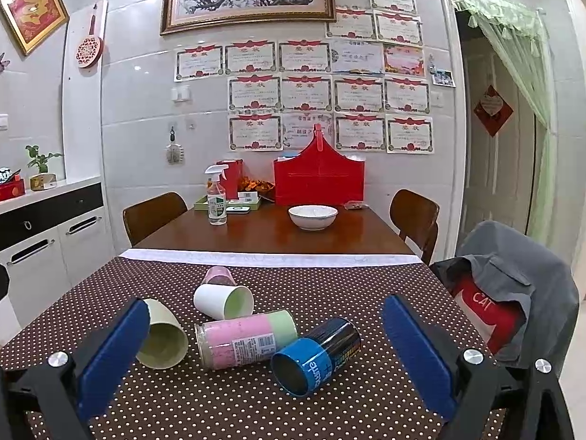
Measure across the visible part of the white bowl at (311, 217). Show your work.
True size ≈ 15.0 cm
Edge pixels: (290, 218), (335, 218)
Apparent size = 335 - 290 = 45 px
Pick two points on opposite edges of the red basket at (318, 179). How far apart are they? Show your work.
True size ≈ 41.9 cm
Edge pixels: (273, 165), (364, 165)
Apparent size = 364 - 273 = 91 px
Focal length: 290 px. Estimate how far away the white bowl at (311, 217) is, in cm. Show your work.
Distance from the camera = focal length × true size / apparent size = 290 × 15.0 / 45 = 96.7 cm
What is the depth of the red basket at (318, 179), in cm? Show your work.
Distance from the camera = focal length × true size / apparent size = 290 × 41.9 / 91 = 133.5 cm
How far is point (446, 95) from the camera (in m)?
1.277
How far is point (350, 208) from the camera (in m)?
1.242
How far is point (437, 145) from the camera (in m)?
1.360
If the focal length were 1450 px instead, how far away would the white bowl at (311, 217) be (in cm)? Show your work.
Distance from the camera = focal length × true size / apparent size = 1450 × 15.0 / 45 = 483.3 cm
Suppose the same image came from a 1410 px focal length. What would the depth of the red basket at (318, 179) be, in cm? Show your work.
Distance from the camera = focal length × true size / apparent size = 1410 × 41.9 / 91 = 649.2 cm
